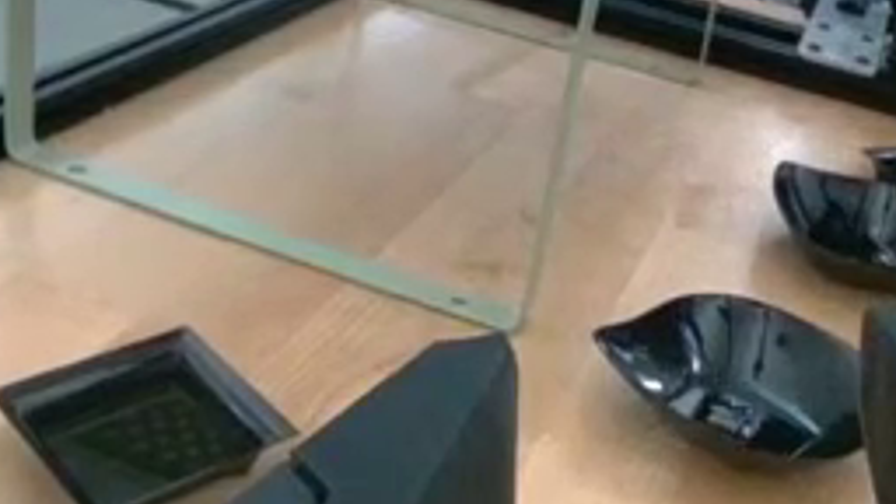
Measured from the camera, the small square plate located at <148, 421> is 326 millimetres away.
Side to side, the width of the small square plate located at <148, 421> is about 57 millimetres.
